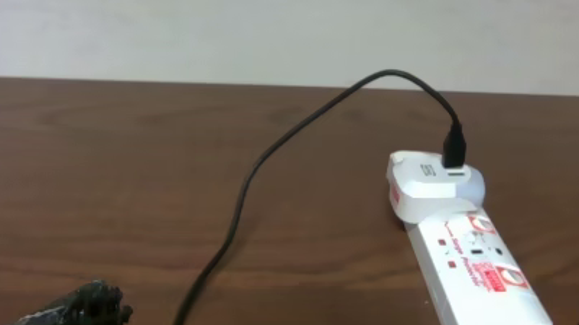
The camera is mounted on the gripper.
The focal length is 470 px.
Operator: Depth to the socket seen at (475,272), please. Give it in cm.
Robot: 29.7 cm
Operator: Report the depth value at the white adapter seen at (429,179). Give it in cm.
Robot: 33.9 cm
Operator: Which is the closer of the two, the spot at (571,210) or the spot at (482,195)?
Robot: the spot at (482,195)
Operator: How far is the spot at (438,5) from me, looking through this camera? Give it in cm.
Robot: 57.4 cm
Operator: farther from camera: the spot at (96,163) than the spot at (523,239)?
Robot: yes
